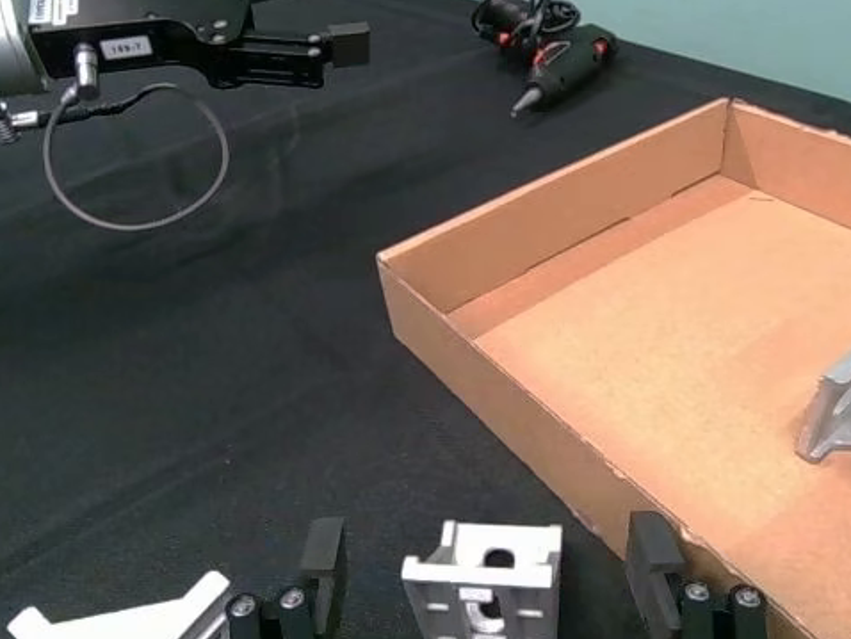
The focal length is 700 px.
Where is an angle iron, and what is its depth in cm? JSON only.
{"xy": [485, 582], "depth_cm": 15.8}
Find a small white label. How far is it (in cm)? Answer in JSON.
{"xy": [130, 48], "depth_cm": 32.0}
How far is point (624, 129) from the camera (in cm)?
42.8
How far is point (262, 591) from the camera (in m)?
0.209
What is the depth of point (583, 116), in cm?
44.7
